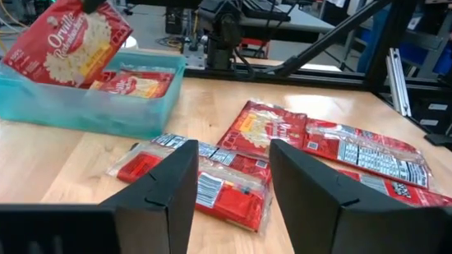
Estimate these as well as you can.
Is a right pan the correct fix for the red popcorn bag at column 61, row 53 being off-centre? Format: JSON
=> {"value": "no"}
Which way should the camera pan to bring the red popcorn bag at column 61, row 53 to the centre of the view, right or left? Format: JSON
=> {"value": "left"}
